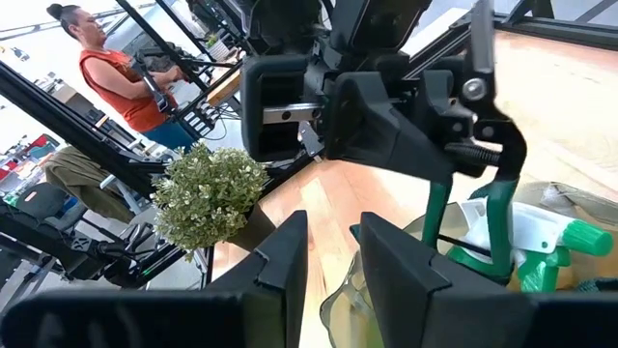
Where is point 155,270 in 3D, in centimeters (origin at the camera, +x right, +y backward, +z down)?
(-36.5, -75.1, 23.6)

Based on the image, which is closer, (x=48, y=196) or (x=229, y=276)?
(x=229, y=276)

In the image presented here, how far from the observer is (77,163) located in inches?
94.81

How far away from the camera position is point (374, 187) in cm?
50.2

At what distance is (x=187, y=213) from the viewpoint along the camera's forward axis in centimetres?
44.3

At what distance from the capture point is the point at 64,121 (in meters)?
0.539

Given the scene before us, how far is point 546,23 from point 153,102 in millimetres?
1960

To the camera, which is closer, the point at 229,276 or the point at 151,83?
the point at 229,276

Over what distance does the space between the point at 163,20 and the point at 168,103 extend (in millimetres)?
1437

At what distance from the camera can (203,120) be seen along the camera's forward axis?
1994mm

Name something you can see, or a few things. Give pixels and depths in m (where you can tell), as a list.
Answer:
- green spray bottle (526,237)
- shears (483,126): 0.159 m

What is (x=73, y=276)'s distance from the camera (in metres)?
0.654

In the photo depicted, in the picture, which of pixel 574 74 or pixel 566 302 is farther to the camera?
pixel 574 74

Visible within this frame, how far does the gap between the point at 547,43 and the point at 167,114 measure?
1914mm

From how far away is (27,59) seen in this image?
4.082 m

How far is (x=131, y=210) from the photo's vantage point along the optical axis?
251.8 cm

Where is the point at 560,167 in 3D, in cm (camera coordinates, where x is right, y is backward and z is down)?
(27.8, -34.2, -0.5)

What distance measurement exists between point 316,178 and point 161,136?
1.717 m
